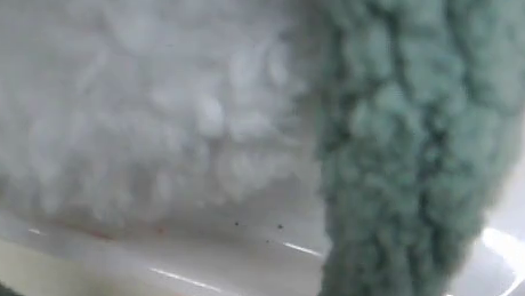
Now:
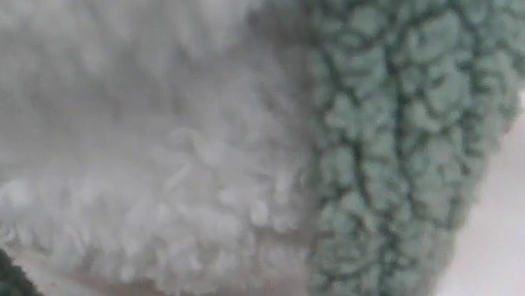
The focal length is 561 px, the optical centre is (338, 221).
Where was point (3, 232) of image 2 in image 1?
out of view
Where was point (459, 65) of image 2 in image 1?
out of view
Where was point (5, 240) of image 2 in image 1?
out of view
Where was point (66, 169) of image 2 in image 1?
out of view
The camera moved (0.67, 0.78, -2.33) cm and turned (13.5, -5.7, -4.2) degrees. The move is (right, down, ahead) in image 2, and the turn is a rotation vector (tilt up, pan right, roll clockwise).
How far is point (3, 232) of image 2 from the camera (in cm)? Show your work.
In image 1: out of view, so can't triangulate
Estimated depth ≈ 10.5 cm
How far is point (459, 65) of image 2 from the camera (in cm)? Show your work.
In image 1: out of view, so can't triangulate
Estimated depth ≈ 7.4 cm
